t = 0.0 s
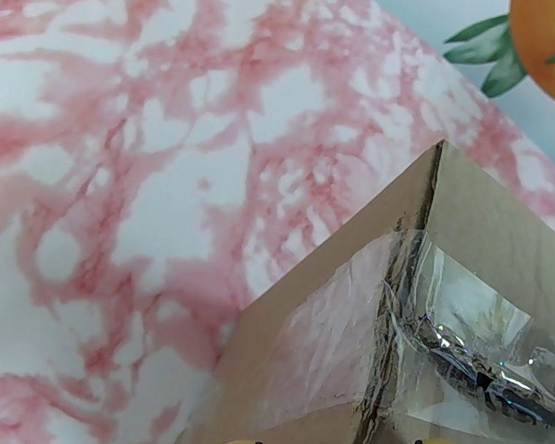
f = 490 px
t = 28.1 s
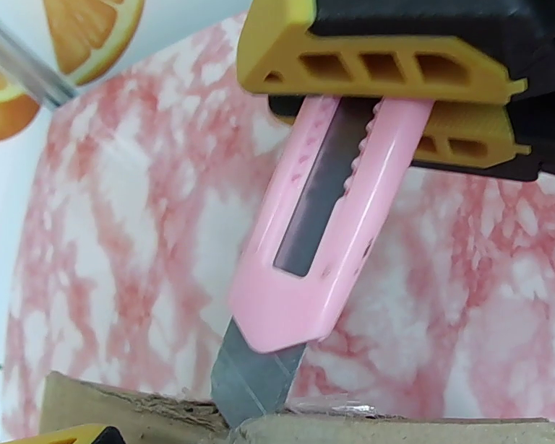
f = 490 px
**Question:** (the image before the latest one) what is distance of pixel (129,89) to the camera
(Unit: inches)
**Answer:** 12.2 inches

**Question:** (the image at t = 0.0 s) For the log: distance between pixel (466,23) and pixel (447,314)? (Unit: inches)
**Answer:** 22.2 inches

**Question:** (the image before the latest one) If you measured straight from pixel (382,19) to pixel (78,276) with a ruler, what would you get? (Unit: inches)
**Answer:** 18.0 inches

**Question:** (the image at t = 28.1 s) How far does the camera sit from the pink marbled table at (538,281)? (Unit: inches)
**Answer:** 9.1 inches

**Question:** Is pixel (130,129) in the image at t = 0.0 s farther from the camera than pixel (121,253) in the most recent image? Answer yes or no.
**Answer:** no

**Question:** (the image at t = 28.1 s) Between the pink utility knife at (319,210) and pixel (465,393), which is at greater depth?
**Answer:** pixel (465,393)

